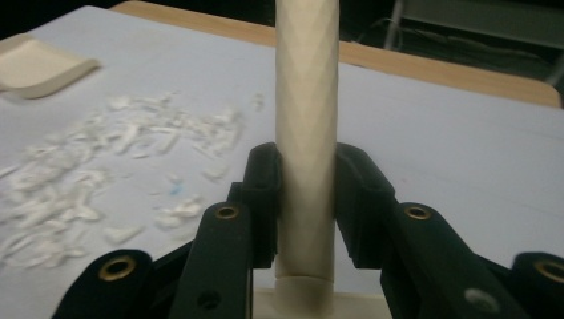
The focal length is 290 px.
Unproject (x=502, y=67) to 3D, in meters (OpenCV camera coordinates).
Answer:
(1.153, -0.482, 1.498)

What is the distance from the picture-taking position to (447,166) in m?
0.273

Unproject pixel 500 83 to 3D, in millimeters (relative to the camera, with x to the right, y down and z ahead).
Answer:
(298, -103, 389)

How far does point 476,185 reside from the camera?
0.847ft

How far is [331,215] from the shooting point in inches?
3.74

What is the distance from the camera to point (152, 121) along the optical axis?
32.9 cm

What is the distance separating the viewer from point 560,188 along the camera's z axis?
254 mm

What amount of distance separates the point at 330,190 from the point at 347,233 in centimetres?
1.5

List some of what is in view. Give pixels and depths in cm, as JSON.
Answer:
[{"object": "handle", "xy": [306, 133], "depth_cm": 9.1}]

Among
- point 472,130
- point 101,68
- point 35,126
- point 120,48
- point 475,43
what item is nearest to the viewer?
point 472,130

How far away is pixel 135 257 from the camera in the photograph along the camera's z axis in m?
0.063

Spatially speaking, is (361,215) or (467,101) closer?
(361,215)

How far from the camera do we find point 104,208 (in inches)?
9.94

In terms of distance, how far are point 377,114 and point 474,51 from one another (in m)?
1.563

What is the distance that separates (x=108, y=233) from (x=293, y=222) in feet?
0.685

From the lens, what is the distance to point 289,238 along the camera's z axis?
0.307ft

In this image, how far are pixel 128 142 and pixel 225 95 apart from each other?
124mm
